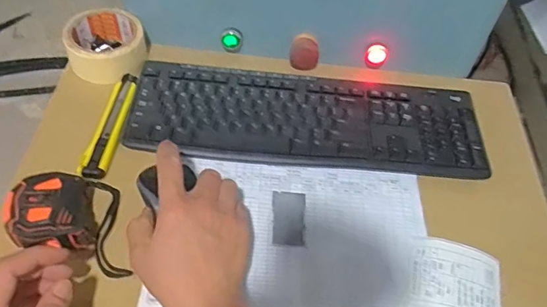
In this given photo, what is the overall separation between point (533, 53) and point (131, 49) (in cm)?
196.9

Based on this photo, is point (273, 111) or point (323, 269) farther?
point (273, 111)

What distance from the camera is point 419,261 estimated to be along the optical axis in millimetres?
503

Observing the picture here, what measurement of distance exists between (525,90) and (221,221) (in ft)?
6.81

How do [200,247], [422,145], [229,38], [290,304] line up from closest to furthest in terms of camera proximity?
[200,247] < [290,304] < [422,145] < [229,38]

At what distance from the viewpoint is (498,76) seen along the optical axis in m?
2.20

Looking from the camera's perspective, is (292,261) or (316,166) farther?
(316,166)

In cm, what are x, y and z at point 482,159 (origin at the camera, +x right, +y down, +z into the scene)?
(25.2, 0.7, 58.5)

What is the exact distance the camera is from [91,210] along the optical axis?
51.0cm

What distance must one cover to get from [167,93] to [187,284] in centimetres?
28.1

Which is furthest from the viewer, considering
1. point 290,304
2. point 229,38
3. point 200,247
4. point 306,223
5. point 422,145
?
point 229,38

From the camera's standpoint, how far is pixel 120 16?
0.65 metres

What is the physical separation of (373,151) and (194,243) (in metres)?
0.27

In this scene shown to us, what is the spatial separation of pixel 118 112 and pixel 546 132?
6.294 feet

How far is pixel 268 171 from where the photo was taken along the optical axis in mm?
562

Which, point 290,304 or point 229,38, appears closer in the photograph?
point 290,304

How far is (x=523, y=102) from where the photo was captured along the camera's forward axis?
6.935 ft

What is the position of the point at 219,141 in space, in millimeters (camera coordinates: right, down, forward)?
(-62, -14, 564)

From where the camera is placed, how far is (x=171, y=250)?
0.40 m

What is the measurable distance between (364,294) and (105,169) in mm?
308

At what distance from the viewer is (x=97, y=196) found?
0.52 metres

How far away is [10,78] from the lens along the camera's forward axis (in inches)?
79.97

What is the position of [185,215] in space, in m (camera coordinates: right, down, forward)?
(-0.074, 0.053, 0.410)
